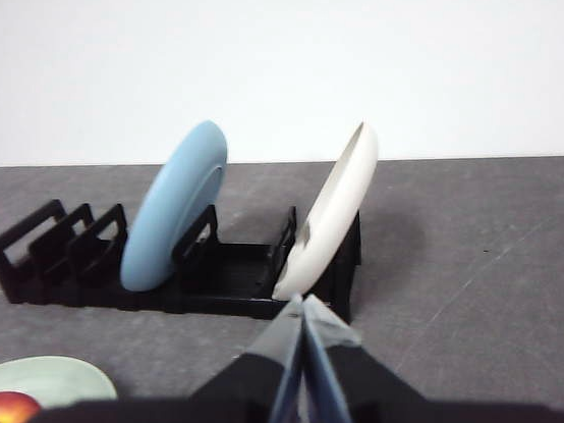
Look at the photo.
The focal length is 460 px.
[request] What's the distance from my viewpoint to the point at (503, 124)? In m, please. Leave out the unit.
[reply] 0.745
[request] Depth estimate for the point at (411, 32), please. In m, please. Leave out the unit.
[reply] 0.712
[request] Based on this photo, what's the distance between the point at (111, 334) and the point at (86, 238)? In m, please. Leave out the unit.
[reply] 0.112
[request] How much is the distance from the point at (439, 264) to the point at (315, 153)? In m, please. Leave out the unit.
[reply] 0.376
